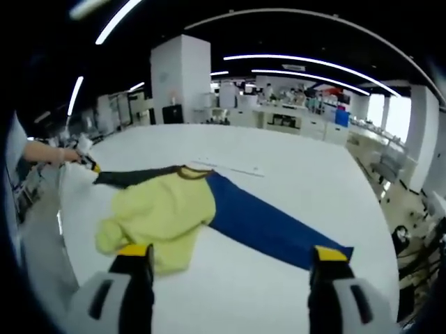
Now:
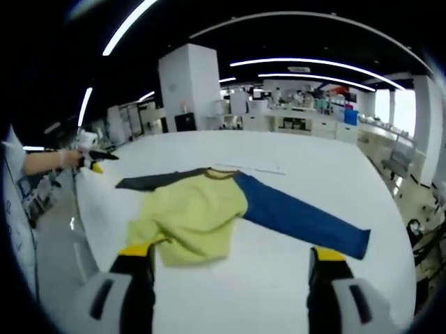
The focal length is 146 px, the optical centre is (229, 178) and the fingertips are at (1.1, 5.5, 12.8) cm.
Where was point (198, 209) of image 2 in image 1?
[164, 212]
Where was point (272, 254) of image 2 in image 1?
[236, 270]
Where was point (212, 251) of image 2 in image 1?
[172, 262]
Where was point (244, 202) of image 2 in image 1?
[213, 207]
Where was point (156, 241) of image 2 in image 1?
[121, 245]
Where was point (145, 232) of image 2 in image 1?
[111, 235]
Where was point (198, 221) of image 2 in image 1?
[161, 227]
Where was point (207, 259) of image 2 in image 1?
[165, 270]
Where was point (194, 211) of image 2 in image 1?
[159, 215]
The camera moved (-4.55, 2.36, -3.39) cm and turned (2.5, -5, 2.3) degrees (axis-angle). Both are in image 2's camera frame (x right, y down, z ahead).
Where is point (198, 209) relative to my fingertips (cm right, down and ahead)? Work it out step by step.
In image 1: (164, 212)
Lens distortion: too large to triangulate
Estimated depth ≈ 36.6 cm
Right of the camera ≈ -8.0 cm
Down from the camera ≈ 7.9 cm
From the fingertips = (right, down, depth) - fingertips = (-8.0, 7.9, 36.6) - (1.1, 5.5, 12.8) = (-9.1, 2.4, 23.8) cm
Would the fingertips close on that exact spot? no
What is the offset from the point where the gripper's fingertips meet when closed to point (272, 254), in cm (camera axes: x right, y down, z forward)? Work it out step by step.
In image 1: (236, 270)
Lens distortion: too large to triangulate
Estimated depth ≈ 24.2 cm
Right of the camera ≈ 8.1 cm
Down from the camera ≈ 14.3 cm
From the fingertips = (right, down, depth) - fingertips = (8.1, 14.3, 24.2) - (1.1, 5.5, 12.8) = (7.0, 8.8, 11.4) cm
Would the fingertips close on that exact spot? no
